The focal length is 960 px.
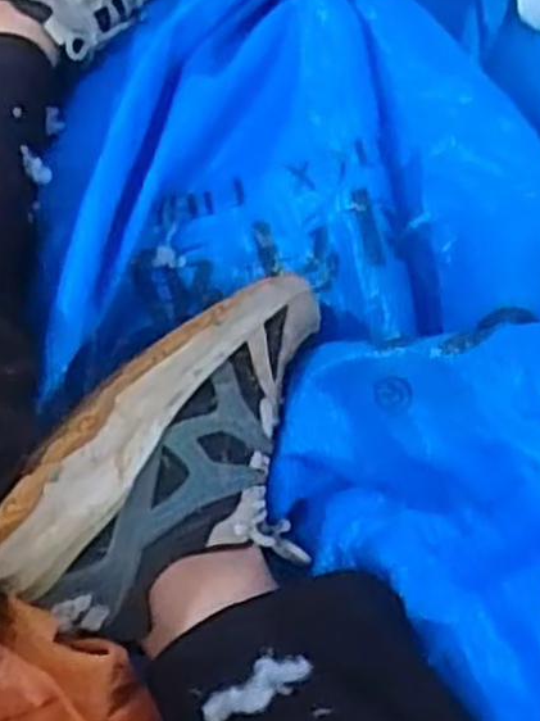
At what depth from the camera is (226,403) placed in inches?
22.25

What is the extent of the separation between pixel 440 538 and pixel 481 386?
4.02 inches

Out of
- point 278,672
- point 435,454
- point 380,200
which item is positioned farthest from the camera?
point 380,200

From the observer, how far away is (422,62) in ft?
2.295

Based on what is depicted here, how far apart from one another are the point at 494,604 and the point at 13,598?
0.267 metres

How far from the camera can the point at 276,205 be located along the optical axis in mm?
703

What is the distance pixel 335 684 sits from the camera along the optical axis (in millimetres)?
465

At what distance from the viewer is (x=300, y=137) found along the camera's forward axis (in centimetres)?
71.6

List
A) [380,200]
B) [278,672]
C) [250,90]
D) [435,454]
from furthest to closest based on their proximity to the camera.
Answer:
[250,90] → [380,200] → [435,454] → [278,672]

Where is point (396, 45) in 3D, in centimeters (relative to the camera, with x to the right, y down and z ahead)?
(9.3, -23.1, 71.3)

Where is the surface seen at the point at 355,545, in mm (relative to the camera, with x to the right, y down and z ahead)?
(53, 114, 585)

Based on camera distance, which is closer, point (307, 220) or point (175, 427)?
point (175, 427)

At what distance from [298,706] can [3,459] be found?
195 millimetres

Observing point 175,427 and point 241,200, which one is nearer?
point 175,427

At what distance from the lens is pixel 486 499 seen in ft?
1.721

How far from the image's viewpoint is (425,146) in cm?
68.6

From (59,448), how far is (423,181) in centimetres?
33.1

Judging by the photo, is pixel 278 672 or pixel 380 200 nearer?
pixel 278 672

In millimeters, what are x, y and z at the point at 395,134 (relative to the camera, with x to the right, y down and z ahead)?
(88, -159, 679)

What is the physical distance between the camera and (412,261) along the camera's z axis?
66.5cm

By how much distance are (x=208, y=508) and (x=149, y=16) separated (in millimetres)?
478

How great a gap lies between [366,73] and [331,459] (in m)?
0.314

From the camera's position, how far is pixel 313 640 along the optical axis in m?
0.483
